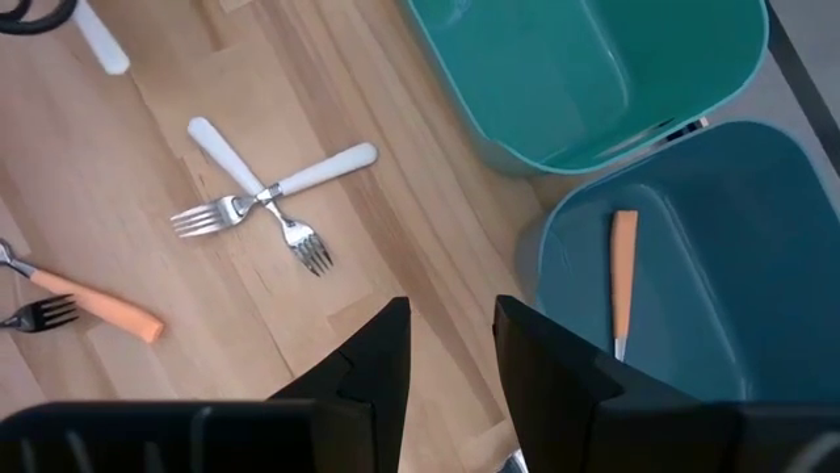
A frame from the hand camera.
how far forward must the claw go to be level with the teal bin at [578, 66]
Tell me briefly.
Still 12.1 inches.
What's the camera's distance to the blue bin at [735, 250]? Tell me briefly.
It's about 13.2 inches away.
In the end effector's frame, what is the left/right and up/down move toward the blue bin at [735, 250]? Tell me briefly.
You'd move 9.6 inches to the right and 2.8 inches down.
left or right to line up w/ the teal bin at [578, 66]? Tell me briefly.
Right.
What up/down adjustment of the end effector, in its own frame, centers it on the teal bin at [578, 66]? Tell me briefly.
Roughly 2.7 inches up.
